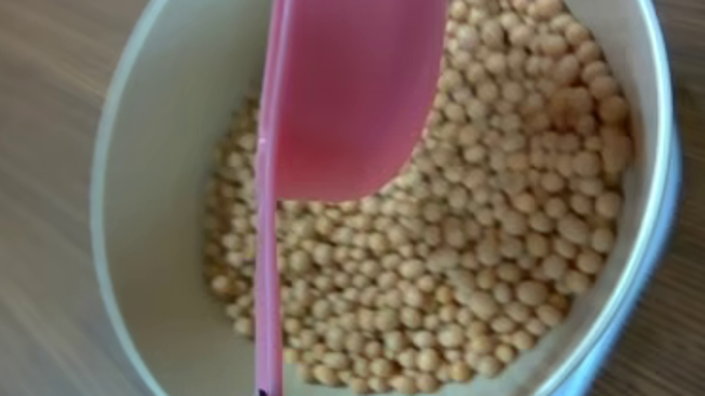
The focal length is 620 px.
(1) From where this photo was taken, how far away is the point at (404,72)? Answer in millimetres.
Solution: 127
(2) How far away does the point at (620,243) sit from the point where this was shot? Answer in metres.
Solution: 0.16
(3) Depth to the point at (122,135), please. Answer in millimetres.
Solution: 205
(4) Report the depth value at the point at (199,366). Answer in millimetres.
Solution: 187
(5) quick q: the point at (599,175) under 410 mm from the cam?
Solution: yes
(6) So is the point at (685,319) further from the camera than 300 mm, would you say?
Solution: no
